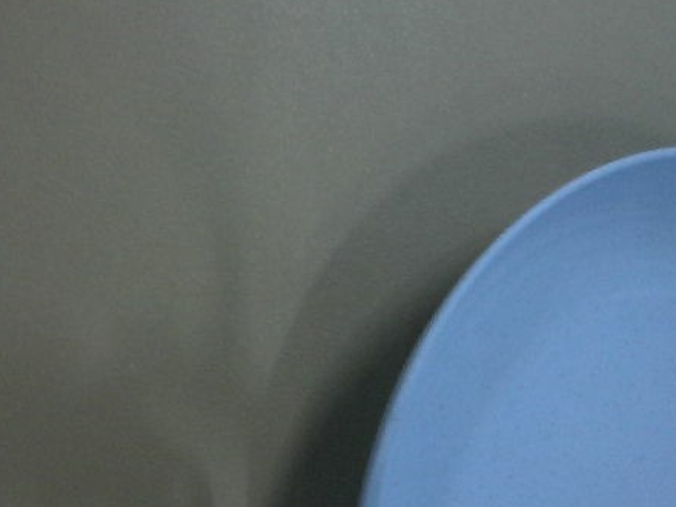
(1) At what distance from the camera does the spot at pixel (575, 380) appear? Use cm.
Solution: Approximately 20.6 centimetres
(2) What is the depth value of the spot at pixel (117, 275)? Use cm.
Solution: Approximately 16.1 centimetres
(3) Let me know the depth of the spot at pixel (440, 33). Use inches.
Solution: Approximately 7.9 inches
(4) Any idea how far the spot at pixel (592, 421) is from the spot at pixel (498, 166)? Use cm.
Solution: Approximately 7.7 centimetres
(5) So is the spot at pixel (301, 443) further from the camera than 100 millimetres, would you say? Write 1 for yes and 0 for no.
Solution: 1
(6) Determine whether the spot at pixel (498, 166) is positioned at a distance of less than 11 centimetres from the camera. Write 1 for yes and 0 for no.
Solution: 0
